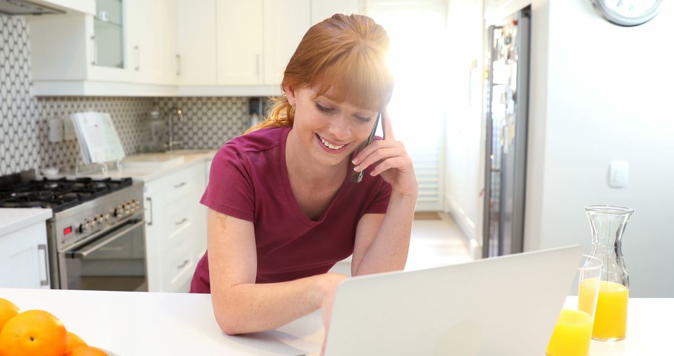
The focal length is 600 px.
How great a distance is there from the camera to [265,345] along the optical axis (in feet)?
3.32

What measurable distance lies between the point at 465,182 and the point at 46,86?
136 inches

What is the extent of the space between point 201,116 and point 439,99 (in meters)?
2.86

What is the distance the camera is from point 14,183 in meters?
2.92

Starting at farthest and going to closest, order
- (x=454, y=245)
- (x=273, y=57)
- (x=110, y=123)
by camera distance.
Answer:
1. (x=454, y=245)
2. (x=273, y=57)
3. (x=110, y=123)

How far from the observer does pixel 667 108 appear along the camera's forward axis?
102 inches

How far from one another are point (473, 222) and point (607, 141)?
7.70 feet

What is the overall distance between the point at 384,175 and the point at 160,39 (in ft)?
10.9

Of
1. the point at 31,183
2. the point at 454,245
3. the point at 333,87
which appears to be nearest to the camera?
the point at 333,87

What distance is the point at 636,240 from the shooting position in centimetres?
269

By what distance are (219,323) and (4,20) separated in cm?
251

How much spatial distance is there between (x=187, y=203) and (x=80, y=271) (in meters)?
1.48

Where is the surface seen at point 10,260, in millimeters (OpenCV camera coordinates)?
(-1098, 276, 2018)

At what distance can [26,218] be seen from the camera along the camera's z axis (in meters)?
2.06

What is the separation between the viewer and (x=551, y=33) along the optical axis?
2.65 m

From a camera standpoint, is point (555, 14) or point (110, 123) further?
point (110, 123)

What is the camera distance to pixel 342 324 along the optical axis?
2.18ft

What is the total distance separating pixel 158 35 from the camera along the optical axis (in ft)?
13.5

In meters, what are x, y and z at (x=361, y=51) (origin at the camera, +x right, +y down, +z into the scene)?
(0.04, -0.22, 1.06)

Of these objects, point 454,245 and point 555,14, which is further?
point 454,245

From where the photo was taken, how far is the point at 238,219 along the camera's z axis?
3.72 feet

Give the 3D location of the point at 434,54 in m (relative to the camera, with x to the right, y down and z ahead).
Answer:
(1.07, -1.35, 6.55)

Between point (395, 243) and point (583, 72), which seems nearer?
point (395, 243)
